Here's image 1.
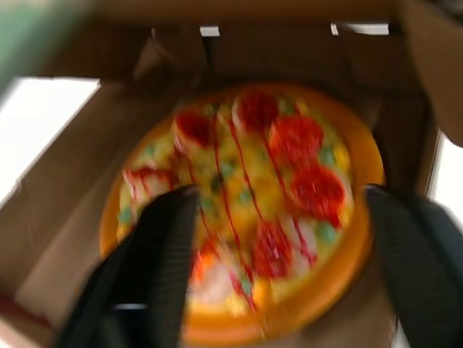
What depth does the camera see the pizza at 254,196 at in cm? Its depth is about 19.7 cm.
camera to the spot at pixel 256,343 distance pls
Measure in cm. The camera is 16.3 cm from the spot at pixel 256,343.
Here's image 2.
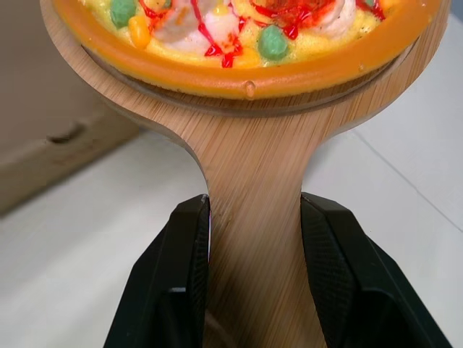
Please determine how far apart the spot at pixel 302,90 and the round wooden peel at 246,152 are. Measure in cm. Somewhere around 2.8 cm.
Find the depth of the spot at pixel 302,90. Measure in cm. 9.0 cm, roughly.
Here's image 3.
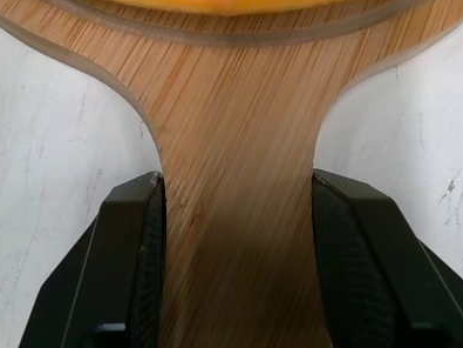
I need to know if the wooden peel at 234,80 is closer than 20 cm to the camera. Yes
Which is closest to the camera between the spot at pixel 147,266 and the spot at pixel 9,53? the spot at pixel 147,266
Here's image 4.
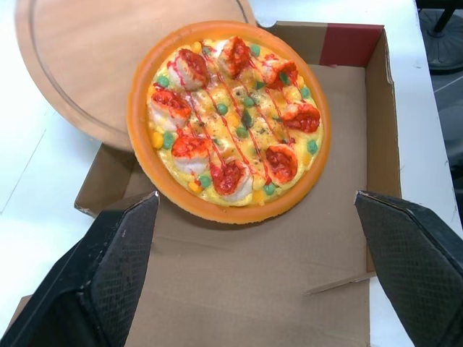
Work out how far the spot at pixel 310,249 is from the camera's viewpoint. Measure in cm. 22.0 cm from the camera.
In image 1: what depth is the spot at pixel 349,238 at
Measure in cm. Approximately 16.8 cm.
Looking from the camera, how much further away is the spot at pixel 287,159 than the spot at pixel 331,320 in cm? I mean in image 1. Looks like 3.1 cm.
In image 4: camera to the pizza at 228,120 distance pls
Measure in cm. Looks like 22.9 cm.
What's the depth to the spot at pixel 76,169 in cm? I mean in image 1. Somewhere near 26.8 cm.
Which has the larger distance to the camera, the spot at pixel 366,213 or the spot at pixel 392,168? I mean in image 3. The spot at pixel 392,168, I'd say.
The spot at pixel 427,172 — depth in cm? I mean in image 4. It's roughly 24.1 cm from the lens.
